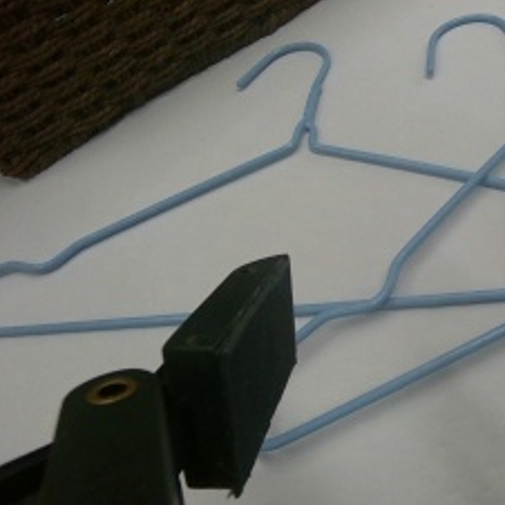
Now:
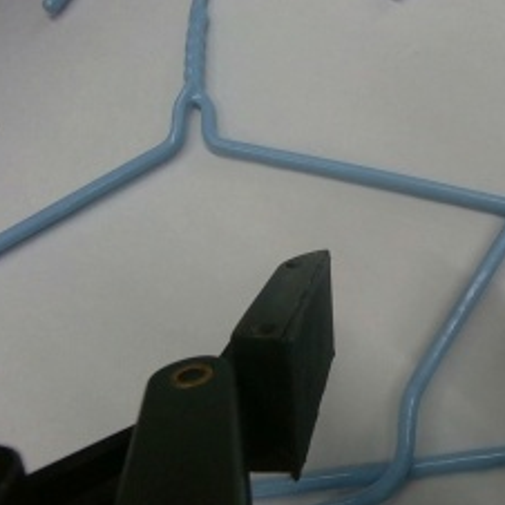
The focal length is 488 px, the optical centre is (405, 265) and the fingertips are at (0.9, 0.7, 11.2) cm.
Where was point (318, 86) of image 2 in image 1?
[376, 119]
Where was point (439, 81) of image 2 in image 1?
[445, 117]
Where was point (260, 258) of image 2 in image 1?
[328, 203]
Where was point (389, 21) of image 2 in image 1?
[423, 89]
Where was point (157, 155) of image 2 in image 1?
[280, 153]
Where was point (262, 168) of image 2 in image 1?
[337, 159]
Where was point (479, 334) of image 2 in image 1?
[444, 239]
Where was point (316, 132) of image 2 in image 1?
[371, 142]
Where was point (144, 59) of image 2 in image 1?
[283, 107]
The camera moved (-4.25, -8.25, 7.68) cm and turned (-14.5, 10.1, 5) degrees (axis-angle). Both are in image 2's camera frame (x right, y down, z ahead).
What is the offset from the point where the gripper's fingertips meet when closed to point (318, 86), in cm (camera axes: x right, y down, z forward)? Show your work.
Match in image 1: (376, 119)
Lens distortion: small
With the camera's turn undone = (376, 119) rotated by (14.5, -10.1, -5) degrees = (258, -30)
Shift in y = -30 − 86 = -116 px
Pixels from centre = -30 − 265 = -295 px
Depth = (focal length × move down − pixels from centre × move ahead) / shift = (488 × (-8.25) − (-295) × 7.68) / (-116) = (-4026 − (-2265.6)) / (-116) = -1760.4 / (-116) = 15.2 cm
Right of the camera = (x − centre x) × depth / focal length = (318 − 405) × 15.2 / 488 = -2.7 cm
Down from the camera = (y − centre y) × depth / focal length = (86 − 265) × 15.2 / 488 = -5.6 cm
Offset = (right, down, depth) − fingertips = (-2.7, -5.6, 15.2) − (0.9, 0.7, 11.2) = (-3.6, -6.3, 4.0) cm
If I closed now, would that point be between the fingertips? no
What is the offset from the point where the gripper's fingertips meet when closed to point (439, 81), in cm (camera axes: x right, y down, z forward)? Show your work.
Match in image 1: (445, 117)
Lens distortion: small
With the camera's turn undone = (445, 117) rotated by (14.5, -10.1, -5) degrees = (337, -33)
Shift in y = -33 − 81 = -114 px
Pixels from centre = -33 − 265 = -298 px
Depth = (focal length × move down − pixels from centre × move ahead) / shift = (488 × (-8.25) − (-298) × 7.68) / (-114) = (-4026 − (-2288.64)) / (-114) = -1737.36 / (-114) = 15.2 cm
Right of the camera = (x − centre x) × depth / focal length = (439 − 405) × 15.2 / 488 = 1.1 cm
Down from the camera = (y − centre y) × depth / focal length = (81 − 265) × 15.2 / 488 = -5.7 cm
Offset = (right, down, depth) − fingertips = (1.1, -5.7, 15.2) − (0.9, 0.7, 11.2) = (0.2, -6.4, 4.0) cm
If I closed now, would that point be between the fingertips? no
